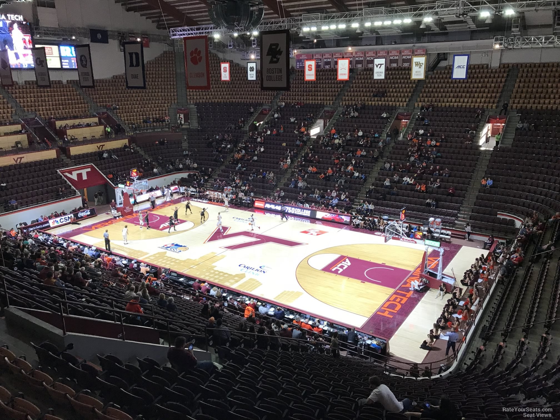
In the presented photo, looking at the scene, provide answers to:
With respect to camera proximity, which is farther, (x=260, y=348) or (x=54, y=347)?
(x=260, y=348)

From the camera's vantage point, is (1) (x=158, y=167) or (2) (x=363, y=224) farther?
(1) (x=158, y=167)

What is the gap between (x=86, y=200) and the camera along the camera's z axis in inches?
1281

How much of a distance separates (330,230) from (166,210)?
523 inches

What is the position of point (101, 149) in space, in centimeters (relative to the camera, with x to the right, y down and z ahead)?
(-1540, -525, 3666)

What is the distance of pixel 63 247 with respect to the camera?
22.6 meters

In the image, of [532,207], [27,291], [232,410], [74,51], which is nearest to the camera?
[232,410]

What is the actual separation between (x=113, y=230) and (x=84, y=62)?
35.7ft

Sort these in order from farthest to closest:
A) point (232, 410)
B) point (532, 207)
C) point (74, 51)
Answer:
1. point (74, 51)
2. point (532, 207)
3. point (232, 410)

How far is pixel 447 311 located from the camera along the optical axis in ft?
54.5

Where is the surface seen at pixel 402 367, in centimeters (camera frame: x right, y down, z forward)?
(426, 547, 1478)

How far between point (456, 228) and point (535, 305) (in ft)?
45.7

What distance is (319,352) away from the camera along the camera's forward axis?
14.2 metres

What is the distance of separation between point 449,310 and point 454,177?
598 inches

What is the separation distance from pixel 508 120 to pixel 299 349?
84.8 ft

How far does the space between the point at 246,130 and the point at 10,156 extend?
19896 mm

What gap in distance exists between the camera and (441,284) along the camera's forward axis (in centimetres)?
1969

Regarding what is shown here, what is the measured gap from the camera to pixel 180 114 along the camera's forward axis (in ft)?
145

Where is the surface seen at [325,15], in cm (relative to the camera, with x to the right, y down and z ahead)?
(302, -1294, 2816)

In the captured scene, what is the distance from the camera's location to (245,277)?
2145cm

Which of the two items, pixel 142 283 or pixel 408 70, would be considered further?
pixel 408 70

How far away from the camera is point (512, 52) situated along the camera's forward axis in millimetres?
33000

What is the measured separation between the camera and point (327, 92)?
4009 centimetres
